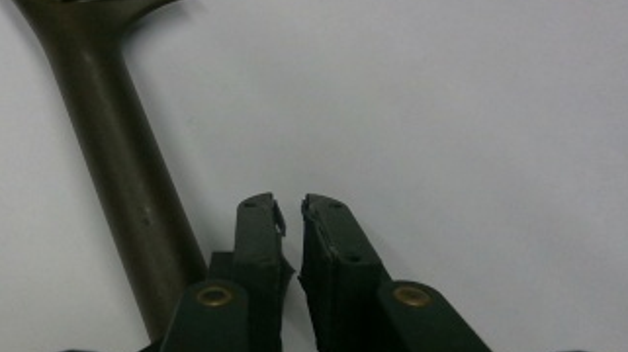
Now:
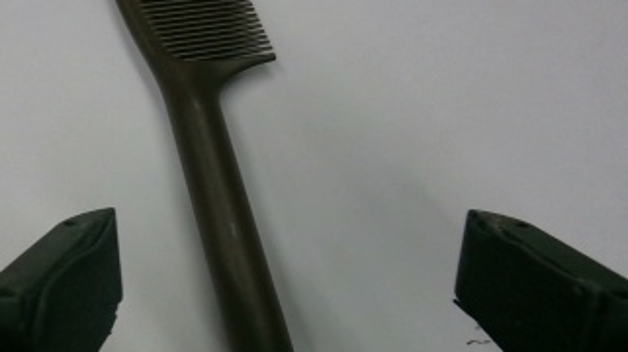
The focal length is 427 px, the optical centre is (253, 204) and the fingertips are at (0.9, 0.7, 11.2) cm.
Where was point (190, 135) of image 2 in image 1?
[83, 96]
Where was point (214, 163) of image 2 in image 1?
[117, 128]
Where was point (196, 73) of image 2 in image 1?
[85, 17]
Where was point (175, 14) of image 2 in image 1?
out of view
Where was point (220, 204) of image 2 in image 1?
[129, 182]
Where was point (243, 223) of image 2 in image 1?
[162, 204]
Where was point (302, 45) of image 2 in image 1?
out of view
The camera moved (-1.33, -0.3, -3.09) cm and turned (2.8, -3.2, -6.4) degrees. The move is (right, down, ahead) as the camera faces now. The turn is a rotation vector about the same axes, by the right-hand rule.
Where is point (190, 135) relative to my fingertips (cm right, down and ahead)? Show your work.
Same point in image 1: (83, 96)
Lens distortion: small
With the camera's turn undone = (83, 96) rotated by (-2.8, 3.2, 6.4) degrees = (123, 103)
Shift in x = 123 − 190 = -67 px
Pixels from centre = 123 − 253 = -130 px
Depth = (focal length × move right − pixels from centre × move ahead) / shift = (427 × (-1.33) − (-130) × (-3.09)) / (-67) = (-567.91 − 401.7) / (-67) = -969.61 / (-67) = 14.5 cm
Right of the camera = (x − centre x) × depth / focal length = (190 − 253) × 14.5 / 427 = -2.1 cm
Down from the camera = (y − centre y) × depth / focal length = (135 − 204) × 14.5 / 427 = -2.3 cm
Offset = (right, down, depth) − fingertips = (-2.1, -2.3, 14.5) − (0.9, 0.7, 11.2) = (-3.0, -3.0, 3.3) cm
If I closed now, would that point be between the fingertips? no
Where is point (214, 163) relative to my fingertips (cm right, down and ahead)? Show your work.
Same point in image 1: (117, 128)
Lens distortion: small
With the camera's turn undone = (117, 128) rotated by (-2.8, 3.2, 6.4) degrees = (152, 137)
Shift in x = 152 − 214 = -62 px
Pixels from centre = 152 − 253 = -101 px
Depth = (focal length × move right − pixels from centre × move ahead) / shift = (427 × (-1.33) − (-101) × (-3.09)) / (-62) = (-567.91 − 312.09) / (-62) = -880 / (-62) = 14.2 cm
Right of the camera = (x − centre x) × depth / focal length = (214 − 253) × 14.2 / 427 = -1.3 cm
Down from the camera = (y − centre y) × depth / focal length = (163 − 204) × 14.2 / 427 = -1.4 cm
Offset = (right, down, depth) − fingertips = (-1.3, -1.4, 14.2) − (0.9, 0.7, 11.2) = (-2.2, -2.1, 3.0) cm
If I closed now, would that point be between the fingertips? no
